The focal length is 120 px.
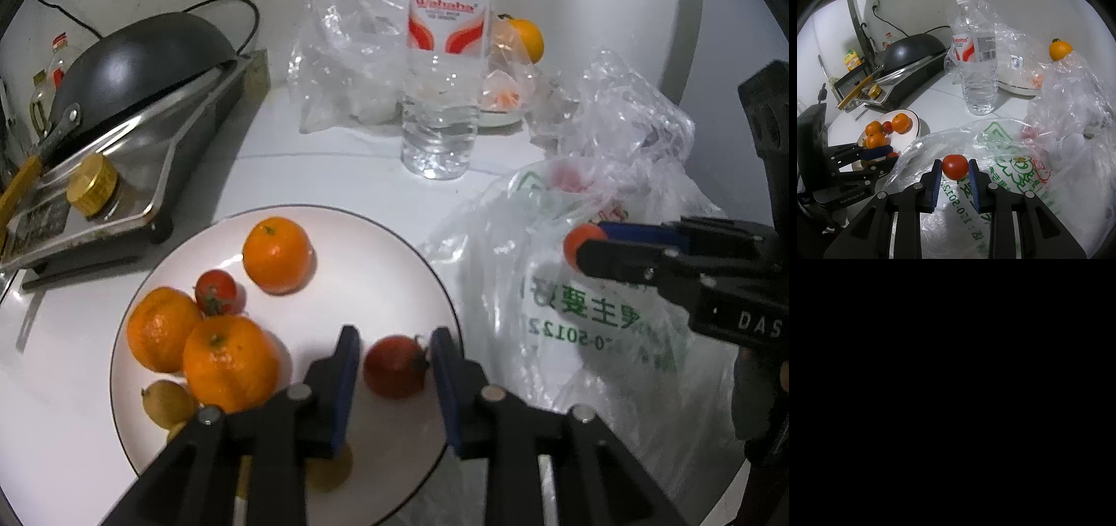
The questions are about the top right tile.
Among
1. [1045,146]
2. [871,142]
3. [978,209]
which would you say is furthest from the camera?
[871,142]

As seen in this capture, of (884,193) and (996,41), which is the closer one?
(884,193)

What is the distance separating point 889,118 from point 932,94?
5.70 inches

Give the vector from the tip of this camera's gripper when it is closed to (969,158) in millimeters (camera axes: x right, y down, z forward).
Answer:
(21, 5, 45)

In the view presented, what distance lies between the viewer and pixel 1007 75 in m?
0.234

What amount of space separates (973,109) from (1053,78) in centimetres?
16.1

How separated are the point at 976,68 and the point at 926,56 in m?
0.286

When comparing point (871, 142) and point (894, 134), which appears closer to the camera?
point (871, 142)

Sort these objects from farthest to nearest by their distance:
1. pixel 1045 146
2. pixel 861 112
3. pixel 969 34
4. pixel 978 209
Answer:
pixel 861 112 → pixel 969 34 → pixel 1045 146 → pixel 978 209

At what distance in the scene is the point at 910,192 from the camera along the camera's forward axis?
7.0 centimetres

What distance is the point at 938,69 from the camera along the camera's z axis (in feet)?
1.454

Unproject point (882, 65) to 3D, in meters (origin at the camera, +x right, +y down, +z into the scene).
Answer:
(-0.265, -0.241, 0.351)

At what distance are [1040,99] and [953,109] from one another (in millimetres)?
184

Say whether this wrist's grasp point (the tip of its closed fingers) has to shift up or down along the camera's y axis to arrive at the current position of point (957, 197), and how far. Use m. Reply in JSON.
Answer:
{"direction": "down", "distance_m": 0.052}

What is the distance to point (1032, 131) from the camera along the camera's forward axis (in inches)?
5.16

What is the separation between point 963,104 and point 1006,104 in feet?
0.321

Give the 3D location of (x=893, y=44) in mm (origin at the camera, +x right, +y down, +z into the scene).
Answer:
(-233, -328, 344)

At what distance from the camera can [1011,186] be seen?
0.137 meters

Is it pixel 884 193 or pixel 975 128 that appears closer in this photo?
pixel 884 193

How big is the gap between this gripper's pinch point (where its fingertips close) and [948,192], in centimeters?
5.4

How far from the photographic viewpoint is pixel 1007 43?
0.662 feet

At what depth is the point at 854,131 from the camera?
32.5 cm

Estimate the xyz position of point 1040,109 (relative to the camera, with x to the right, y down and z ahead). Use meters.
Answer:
(0.115, -0.028, 0.133)

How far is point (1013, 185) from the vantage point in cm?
13.7

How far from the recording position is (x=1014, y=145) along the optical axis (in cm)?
14.4

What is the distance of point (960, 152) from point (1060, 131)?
14.0 cm

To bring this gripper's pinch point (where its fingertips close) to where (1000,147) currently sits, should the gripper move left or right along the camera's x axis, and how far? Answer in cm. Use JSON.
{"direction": "right", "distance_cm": 6.3}
